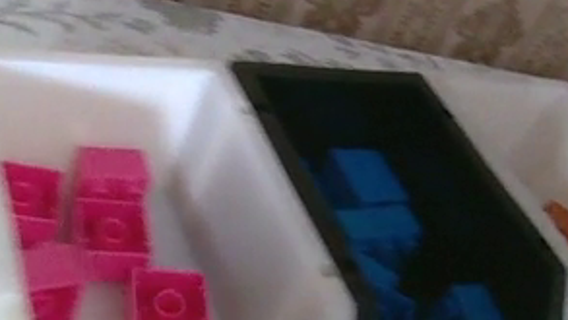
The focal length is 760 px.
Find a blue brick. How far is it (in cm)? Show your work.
Position in the image: (361, 179)
Opposite edges: (324, 178), (396, 178)
Span in the image = 396 - 324 = 72 px
Real span ~ 3.9 cm
Depth = focal length * real span / span in the image = 760 * 3.9 / 72 = 41.2 cm
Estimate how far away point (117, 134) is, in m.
0.345
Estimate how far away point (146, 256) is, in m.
0.322
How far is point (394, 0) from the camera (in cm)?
58.9
